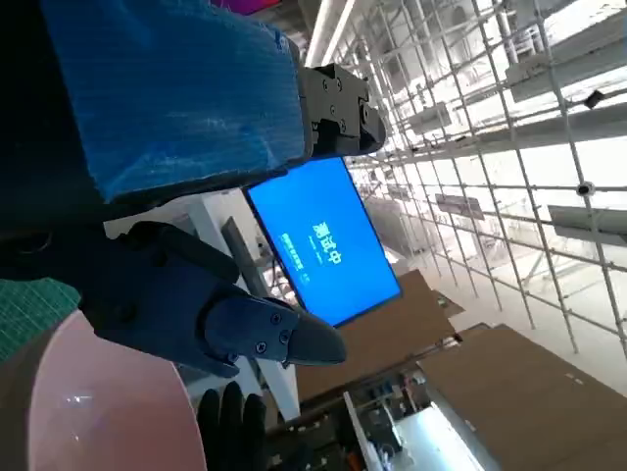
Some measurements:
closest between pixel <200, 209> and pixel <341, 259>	pixel <200, 209>
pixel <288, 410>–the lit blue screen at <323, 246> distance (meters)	0.52
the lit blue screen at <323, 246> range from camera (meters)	1.30
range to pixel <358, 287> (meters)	1.32
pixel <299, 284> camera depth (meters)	1.29
